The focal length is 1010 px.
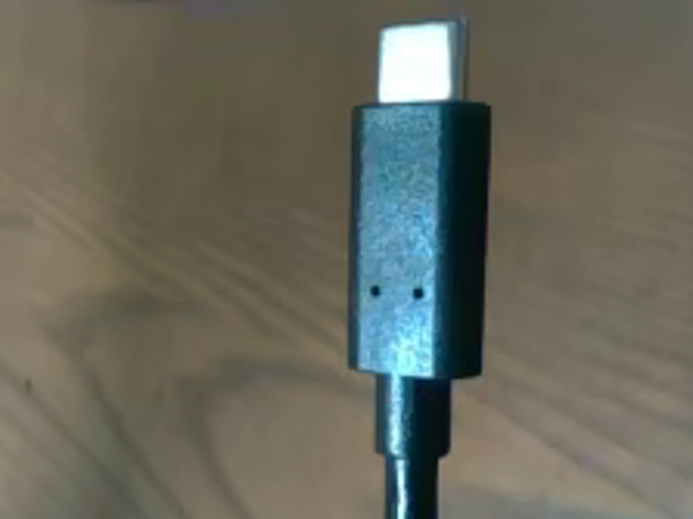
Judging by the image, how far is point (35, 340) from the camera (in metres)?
0.473

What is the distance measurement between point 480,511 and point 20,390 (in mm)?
262

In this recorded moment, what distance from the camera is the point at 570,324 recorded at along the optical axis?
0.290 meters

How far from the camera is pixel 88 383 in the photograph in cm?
43.8

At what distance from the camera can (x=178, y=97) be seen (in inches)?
17.42

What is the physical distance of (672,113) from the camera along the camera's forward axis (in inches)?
11.28

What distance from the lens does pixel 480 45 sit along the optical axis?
1.117 ft

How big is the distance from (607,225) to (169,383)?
19.3cm

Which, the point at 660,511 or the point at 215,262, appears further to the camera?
the point at 215,262

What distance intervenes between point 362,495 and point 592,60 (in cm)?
15.4

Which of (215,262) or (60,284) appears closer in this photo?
(215,262)

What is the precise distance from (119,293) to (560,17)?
0.724ft

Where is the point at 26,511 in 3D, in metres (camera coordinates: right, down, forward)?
(-0.143, 0.113, 0.447)

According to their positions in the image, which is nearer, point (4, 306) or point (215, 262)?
point (215, 262)

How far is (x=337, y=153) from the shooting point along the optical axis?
37.1 cm

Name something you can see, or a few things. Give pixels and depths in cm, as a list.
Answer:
- charger (417, 243): 8.5 cm

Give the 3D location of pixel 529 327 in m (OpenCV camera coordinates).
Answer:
(0.055, 0.021, 0.299)

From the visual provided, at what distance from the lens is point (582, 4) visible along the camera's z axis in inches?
12.47
